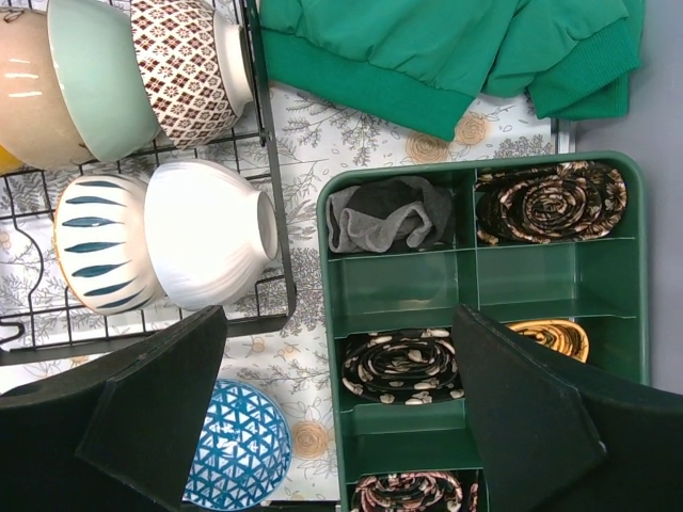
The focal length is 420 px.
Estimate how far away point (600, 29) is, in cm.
29.5
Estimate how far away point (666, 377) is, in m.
0.300
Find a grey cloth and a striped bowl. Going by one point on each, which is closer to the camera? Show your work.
Grey cloth: pixel (401, 212), depth: about 31.5 cm
Striped bowl: pixel (100, 245), depth: about 28.0 cm
Comparison: 28.0 < 31.5
Answer: striped bowl
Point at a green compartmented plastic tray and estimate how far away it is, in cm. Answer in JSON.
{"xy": [591, 283], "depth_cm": 36.2}
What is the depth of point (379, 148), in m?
0.382
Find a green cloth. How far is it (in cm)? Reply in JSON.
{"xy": [409, 63], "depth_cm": 33.2}
